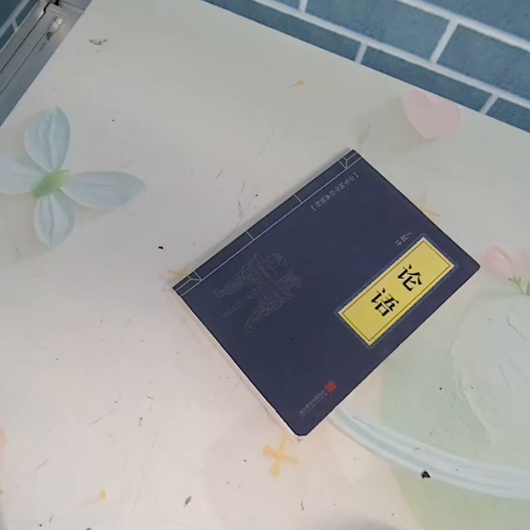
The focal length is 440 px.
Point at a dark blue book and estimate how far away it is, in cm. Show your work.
Pixel: (313, 294)
Edges: (261, 219), (390, 353)
Span in the image = sqrt((390 - 261)^2 + (353 - 219)^2) = 186 px
Actual span: about 12.7 cm
Distance from the camera = focal length * actual span / span in the image = 440 * 12.7 / 186 = 30.0 cm
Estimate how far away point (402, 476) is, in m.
0.279
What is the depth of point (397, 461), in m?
0.282
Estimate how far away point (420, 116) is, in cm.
37.5
